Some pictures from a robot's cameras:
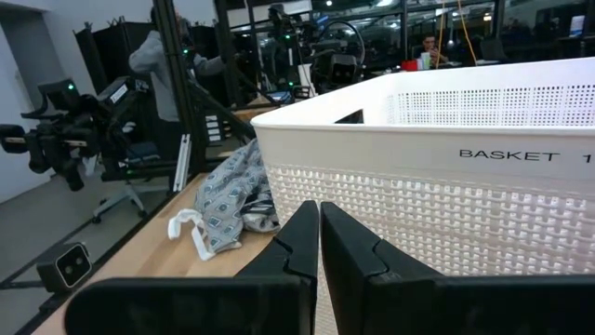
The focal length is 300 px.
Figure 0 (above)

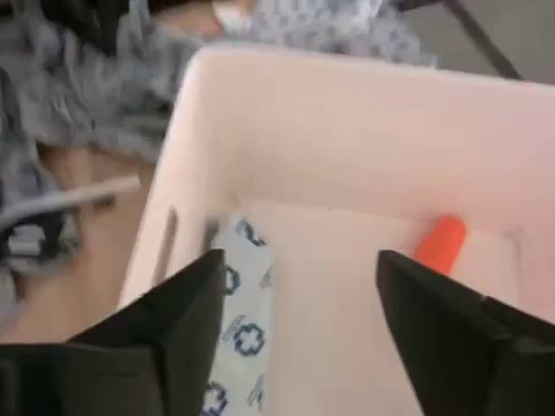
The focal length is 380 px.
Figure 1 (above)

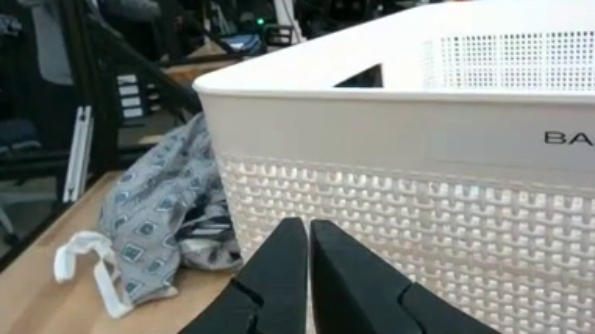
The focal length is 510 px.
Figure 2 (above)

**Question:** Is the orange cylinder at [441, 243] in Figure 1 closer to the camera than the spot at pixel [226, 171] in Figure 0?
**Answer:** Yes.

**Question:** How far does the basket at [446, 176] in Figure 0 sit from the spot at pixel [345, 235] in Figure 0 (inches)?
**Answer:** 4 inches.

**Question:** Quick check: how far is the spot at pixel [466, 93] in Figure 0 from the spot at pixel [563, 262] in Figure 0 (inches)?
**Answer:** 10 inches.

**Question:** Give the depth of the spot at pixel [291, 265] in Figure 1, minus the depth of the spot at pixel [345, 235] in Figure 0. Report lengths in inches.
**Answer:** 13 inches.

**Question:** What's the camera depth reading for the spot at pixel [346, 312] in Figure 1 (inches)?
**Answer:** 15 inches.

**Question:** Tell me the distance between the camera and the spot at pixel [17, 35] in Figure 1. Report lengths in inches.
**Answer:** 16 inches.

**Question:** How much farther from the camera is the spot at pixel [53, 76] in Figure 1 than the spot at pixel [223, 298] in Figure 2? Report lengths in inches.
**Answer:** 13 inches.

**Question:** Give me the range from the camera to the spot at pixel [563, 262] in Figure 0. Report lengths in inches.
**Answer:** 6 inches.

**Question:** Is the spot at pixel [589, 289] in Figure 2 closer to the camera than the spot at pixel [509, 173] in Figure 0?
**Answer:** No.

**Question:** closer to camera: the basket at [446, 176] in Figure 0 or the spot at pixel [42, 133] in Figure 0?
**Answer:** The basket at [446, 176] in Figure 0.

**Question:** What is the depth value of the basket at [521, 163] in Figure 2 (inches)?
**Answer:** 7 inches.

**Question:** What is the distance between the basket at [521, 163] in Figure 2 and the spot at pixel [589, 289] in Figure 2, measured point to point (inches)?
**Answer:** 2 inches.

